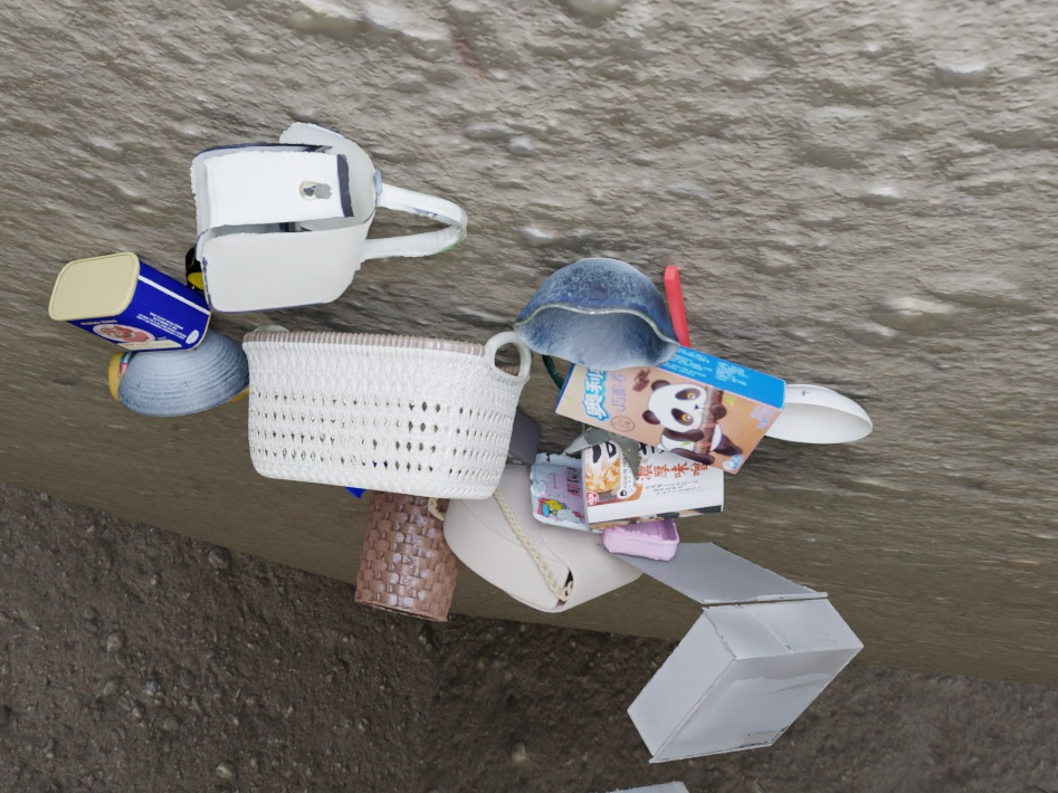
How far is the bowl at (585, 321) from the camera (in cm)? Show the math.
Opposite edges: (513, 326), (672, 326)
Actual size ≈ 10.8 cm
Size in the image = 672 - 513 = 159 px
Focal length ≈ 1030 px
Depth = focal length * actual size / size in the image = 1030 * 10.8 / 159 = 70.0 cm
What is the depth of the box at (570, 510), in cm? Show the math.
Opposite edges: (530, 477), (679, 542)
Actual size ≈ 17.5 cm
Size in the image = sqrt((679 - 530)^2 + (542 - 477)^2) = 163 px
Depth = focal length * actual size / size in the image = 1030 * 17.5 / 163 = 110.6 cm
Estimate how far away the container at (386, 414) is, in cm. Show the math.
Opposite edges: (248, 414), (515, 416)
Actual size ≈ 23.4 cm
Size in the image = sqrt((515 - 248)^2 + (416 - 414)^2) = 267 px
Depth = focal length * actual size / size in the image = 1030 * 23.4 / 267 = 90.3 cm
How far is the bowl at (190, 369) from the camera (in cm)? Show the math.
Opposite edges: (117, 395), (247, 359)
Actual size ≈ 13.1 cm
Size in the image = sqrt((247 - 117)^2 + (395 - 359)^2) = 135 px
Depth = focal length * actual size / size in the image = 1030 * 13.1 / 135 = 99.9 cm
